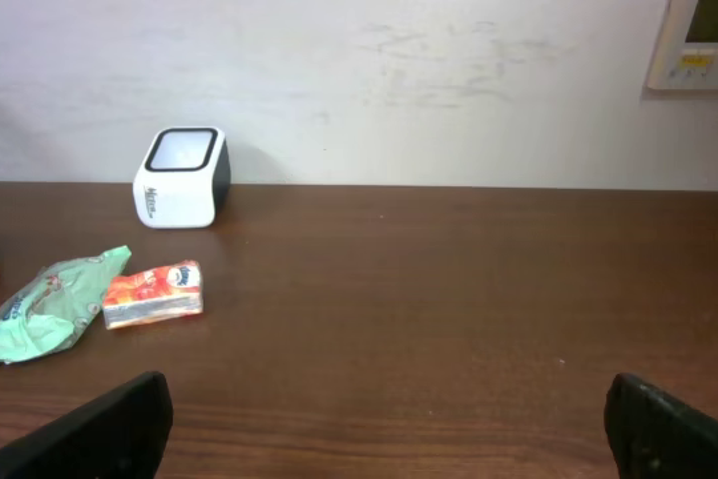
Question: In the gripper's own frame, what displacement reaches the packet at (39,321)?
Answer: Left: 26.3 centimetres, down: 12.1 centimetres and forward: 19.5 centimetres

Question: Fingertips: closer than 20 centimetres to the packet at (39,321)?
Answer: No

